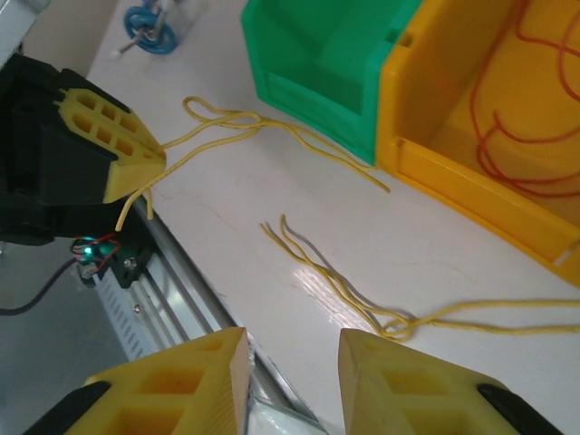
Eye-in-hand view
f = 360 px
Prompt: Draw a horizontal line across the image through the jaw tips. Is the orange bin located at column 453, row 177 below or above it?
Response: above

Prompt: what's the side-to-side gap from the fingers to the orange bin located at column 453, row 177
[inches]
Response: 3.2 in to the right

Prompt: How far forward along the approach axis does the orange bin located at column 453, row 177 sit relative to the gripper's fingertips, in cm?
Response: 10.1 cm

